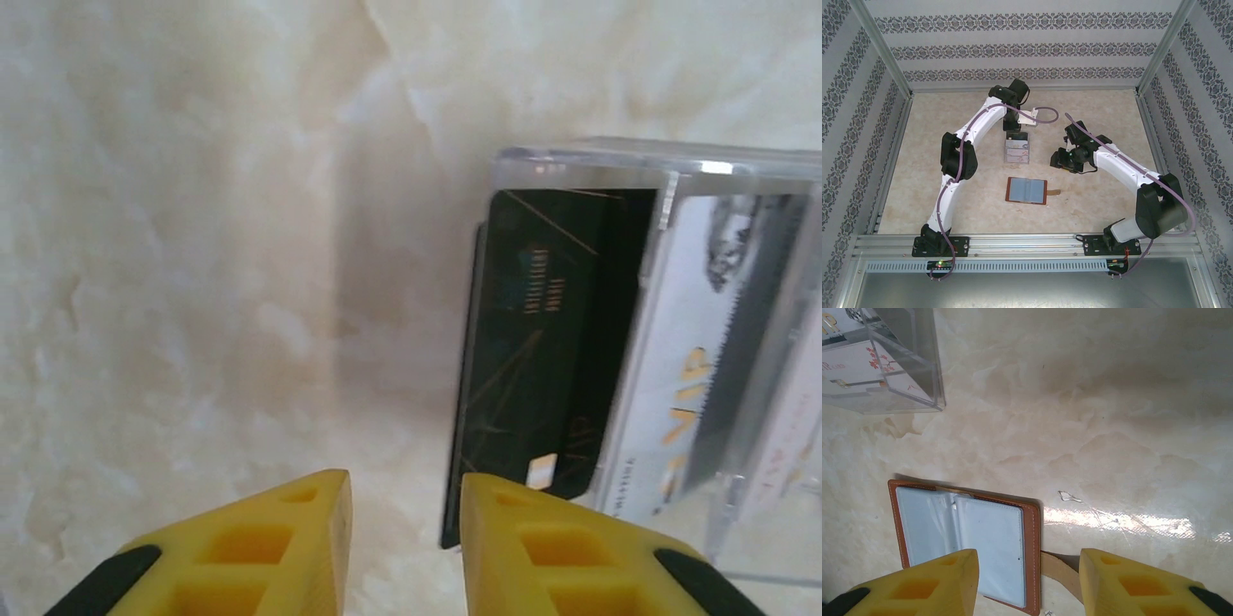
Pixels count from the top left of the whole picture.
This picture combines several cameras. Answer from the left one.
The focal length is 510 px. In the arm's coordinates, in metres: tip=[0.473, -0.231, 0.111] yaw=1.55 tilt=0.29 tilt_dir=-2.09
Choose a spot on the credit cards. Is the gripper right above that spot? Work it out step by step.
Credit cards: at (541, 347)
Where the gripper would land: (434, 429)
Gap right in the picture ≈ 0.022 m
Gap up in the picture ≈ 0.017 m
Picture right, in the arm's axes = (cos(yaw), sin(yaw)) = (cos(1.55), sin(1.55)) = (0.021, 1.000)
Picture up, in the arm's axes = (-sin(yaw), cos(yaw)) = (-1.000, 0.021)
Move = gap right × picture right + gap up × picture up = 0.022 × (0.021, 1.000) + 0.017 × (-1.000, 0.021) = (-0.017, 0.022) m
Goal = tip + move = (0.473, -0.231) + (-0.017, 0.022) = (0.456, -0.209) m
Length of the move = √((-0.017)² + 0.022²) = 0.028 m
Lined up (within 0.02 m)? 0.028 ≥ 0.02, so no
